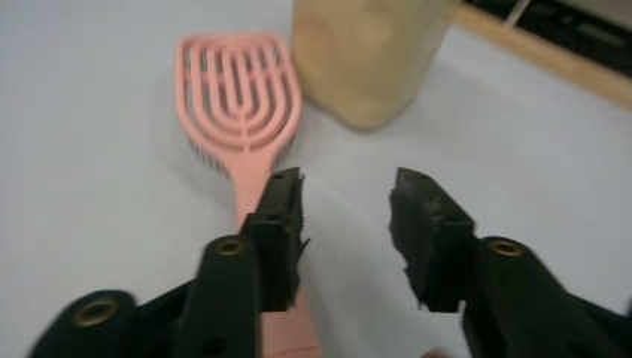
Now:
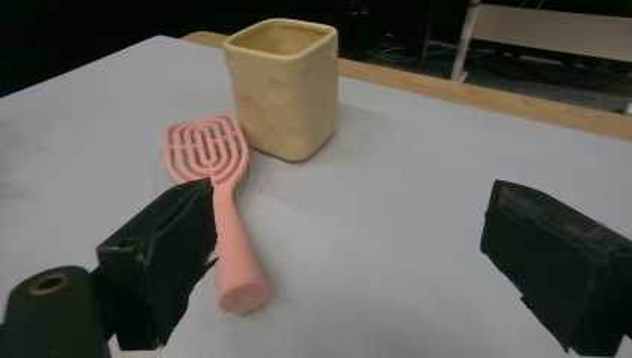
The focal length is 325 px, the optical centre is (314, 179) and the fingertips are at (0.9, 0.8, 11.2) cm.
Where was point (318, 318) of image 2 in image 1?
out of view
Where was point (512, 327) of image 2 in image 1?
out of view
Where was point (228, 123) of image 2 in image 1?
[274, 49]
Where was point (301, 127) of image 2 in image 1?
[387, 86]
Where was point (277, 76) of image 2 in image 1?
[384, 2]
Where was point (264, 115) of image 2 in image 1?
[336, 52]
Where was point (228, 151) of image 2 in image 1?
[271, 98]
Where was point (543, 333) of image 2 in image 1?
out of view
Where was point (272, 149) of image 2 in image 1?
[330, 104]
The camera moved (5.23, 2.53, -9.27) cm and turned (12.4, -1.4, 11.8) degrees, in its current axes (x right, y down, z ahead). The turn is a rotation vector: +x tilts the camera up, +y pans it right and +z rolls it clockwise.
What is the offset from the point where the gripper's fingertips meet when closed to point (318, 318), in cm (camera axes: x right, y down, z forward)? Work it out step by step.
Same point in image 1: out of view, so can't triangulate
Depth ≈ 21.3 cm
Right of the camera = (x − centre x) × depth ÷ focal length = (318 − 314) × 21.3 ÷ 325 = 0.3 cm
Down from the camera = (y − centre y) × depth ÷ focal length = (318 − 179) × 21.3 ÷ 325 = 9.1 cm
From the fingertips = (right, down, depth) − fingertips = (0.3, 9.1, 21.3) − (0.9, 0.8, 11.2) = (-0.6, 8.3, 10.1) cm
Would the fingertips close on that exact spot? no
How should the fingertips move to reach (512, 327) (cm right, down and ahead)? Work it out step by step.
Same point in image 1: out of view, so can't triangulate
Depth ≈ 20.3 cm
Right of the camera = (x − centre x) × depth ÷ focal length = (512 − 314) × 20.3 ÷ 325 = 12.4 cm
Down from the camera = (y − centre y) × depth ÷ focal length = (327 − 179) × 20.3 ÷ 325 = 9.2 cm
From the fingertips = (right, down, depth) − fingertips = (12.4, 9.2, 20.3) − (0.9, 0.8, 11.2) = (11.5, 8.4, 9.1) cm
Would the fingertips close on that exact spot? no
